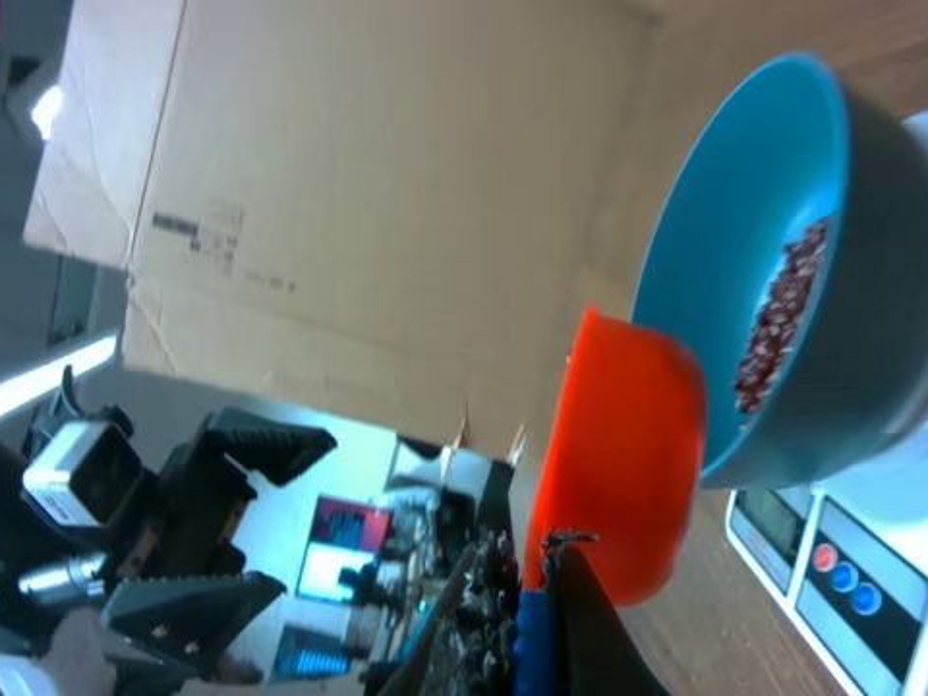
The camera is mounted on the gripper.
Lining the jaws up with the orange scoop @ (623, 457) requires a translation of 1.5 centimeters right and 0.5 centimeters up.
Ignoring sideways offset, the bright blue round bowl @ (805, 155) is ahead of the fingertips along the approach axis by 21.4 centimeters.
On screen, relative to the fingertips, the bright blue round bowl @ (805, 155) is higher.
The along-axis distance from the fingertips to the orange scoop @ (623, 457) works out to 2.4 centimeters.
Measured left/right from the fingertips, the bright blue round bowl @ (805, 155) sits 11.3 centimeters right.
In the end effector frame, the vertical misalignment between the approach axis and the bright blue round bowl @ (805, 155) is 3.3 centimeters up.
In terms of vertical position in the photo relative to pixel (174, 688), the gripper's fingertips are further up.
